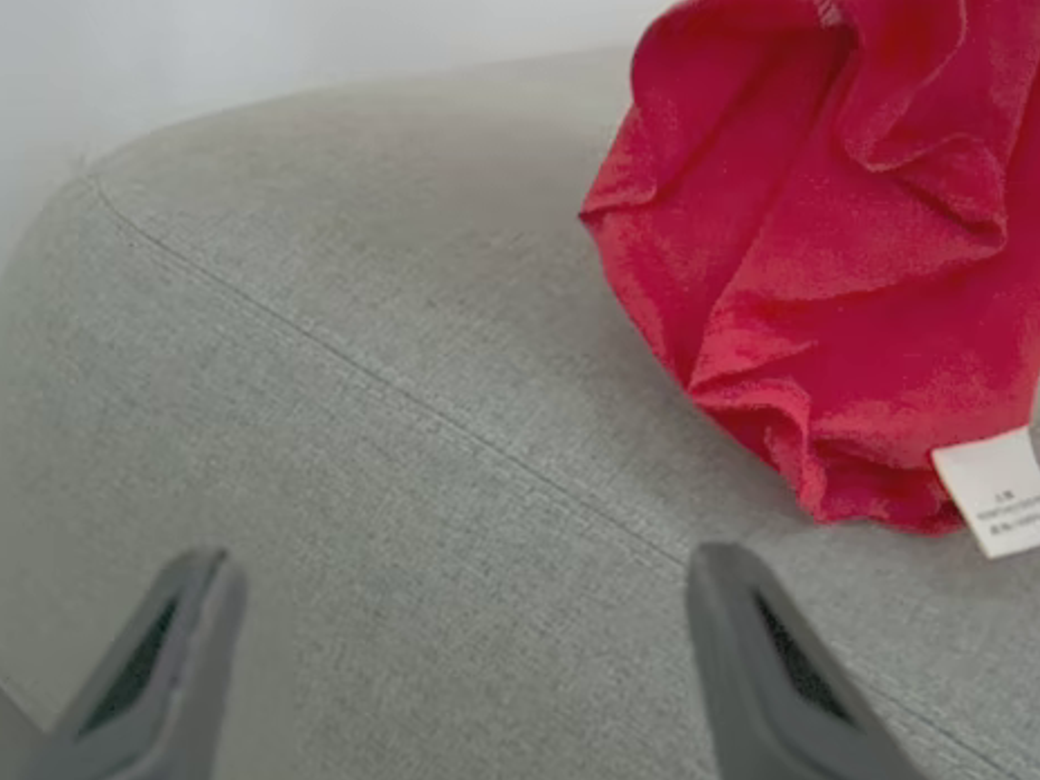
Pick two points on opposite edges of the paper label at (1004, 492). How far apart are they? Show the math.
Actual size ≈ 3.0 cm
Opposite edges: (977, 443), (1034, 547)
Size in the image = √((1034 − 977)² + (547 − 443)²) = 119 px
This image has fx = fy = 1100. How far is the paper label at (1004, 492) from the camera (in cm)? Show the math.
Distance from the camera = focal length × actual size / size in the image = 1100 × 3.0 / 119 = 27.7 cm
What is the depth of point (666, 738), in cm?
28.2
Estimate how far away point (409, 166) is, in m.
0.396
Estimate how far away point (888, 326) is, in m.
0.283
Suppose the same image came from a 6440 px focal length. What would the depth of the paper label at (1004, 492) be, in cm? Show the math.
Distance from the camera = focal length × actual size / size in the image = 6440 × 3.0 / 119 = 162.4 cm
